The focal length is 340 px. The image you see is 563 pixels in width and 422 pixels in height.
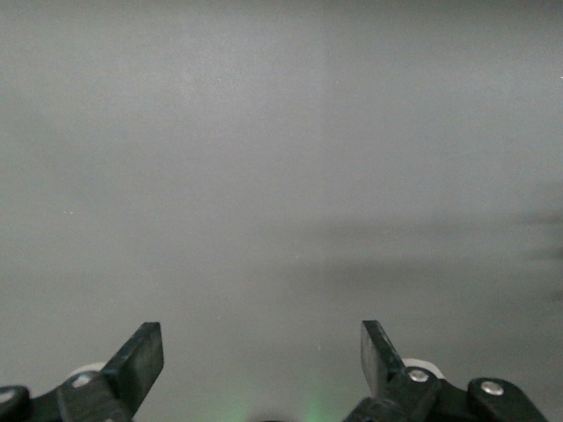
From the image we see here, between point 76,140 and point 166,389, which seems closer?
point 76,140

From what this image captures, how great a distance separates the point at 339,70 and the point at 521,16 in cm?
27.7

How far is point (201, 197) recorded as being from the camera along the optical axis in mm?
564

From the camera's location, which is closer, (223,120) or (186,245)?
(223,120)

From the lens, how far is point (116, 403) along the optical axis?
0.292 feet

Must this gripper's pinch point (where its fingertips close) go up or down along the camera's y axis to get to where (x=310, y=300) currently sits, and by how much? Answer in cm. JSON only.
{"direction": "down", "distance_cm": 9.0}

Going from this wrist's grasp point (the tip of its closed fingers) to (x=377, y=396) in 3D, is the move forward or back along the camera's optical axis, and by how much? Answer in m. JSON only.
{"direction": "back", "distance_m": 0.046}

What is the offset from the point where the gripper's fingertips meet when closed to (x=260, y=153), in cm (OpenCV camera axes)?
(-2.7, -16.1, 38.4)

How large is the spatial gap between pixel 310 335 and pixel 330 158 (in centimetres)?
32.1

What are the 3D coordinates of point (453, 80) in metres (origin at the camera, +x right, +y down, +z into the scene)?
(0.261, -0.207, 0.521)

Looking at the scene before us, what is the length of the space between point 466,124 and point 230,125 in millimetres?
373

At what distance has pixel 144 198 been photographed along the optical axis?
0.565 m

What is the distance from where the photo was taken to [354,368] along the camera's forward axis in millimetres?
639

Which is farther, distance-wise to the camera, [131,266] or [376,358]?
[131,266]

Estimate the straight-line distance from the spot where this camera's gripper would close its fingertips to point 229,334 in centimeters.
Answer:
49.4

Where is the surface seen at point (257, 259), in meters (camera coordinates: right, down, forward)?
(-0.046, 0.078, 0.589)

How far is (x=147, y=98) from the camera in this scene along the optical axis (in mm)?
529

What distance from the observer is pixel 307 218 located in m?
0.572

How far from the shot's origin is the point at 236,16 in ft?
1.649

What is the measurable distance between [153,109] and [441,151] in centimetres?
46.2

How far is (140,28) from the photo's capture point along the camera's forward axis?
0.507m

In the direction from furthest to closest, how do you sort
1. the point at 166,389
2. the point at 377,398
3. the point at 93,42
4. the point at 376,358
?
the point at 166,389, the point at 93,42, the point at 376,358, the point at 377,398

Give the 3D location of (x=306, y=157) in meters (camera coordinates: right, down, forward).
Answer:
(0.036, -0.092, 0.549)

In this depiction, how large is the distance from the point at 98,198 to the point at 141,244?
4.09 inches

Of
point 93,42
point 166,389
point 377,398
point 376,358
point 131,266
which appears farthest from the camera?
point 166,389

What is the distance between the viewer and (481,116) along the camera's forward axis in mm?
533

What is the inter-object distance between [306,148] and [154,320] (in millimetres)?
410
